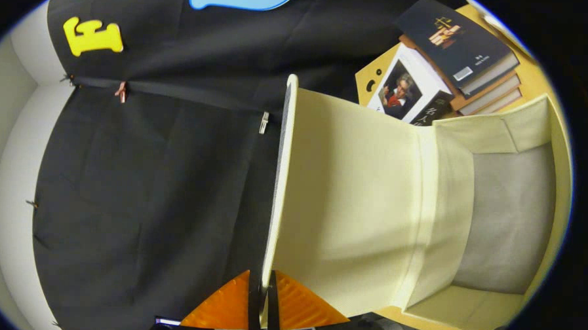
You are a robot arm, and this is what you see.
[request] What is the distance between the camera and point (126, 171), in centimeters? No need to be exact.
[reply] 73 cm
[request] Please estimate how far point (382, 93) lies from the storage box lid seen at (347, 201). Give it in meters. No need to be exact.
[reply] 0.46 m
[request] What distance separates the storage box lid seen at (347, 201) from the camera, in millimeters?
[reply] 190 mm
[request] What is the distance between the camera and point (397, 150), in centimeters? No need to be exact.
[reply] 22 cm
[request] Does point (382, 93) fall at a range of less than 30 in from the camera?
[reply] yes
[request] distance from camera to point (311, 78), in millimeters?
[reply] 826 mm
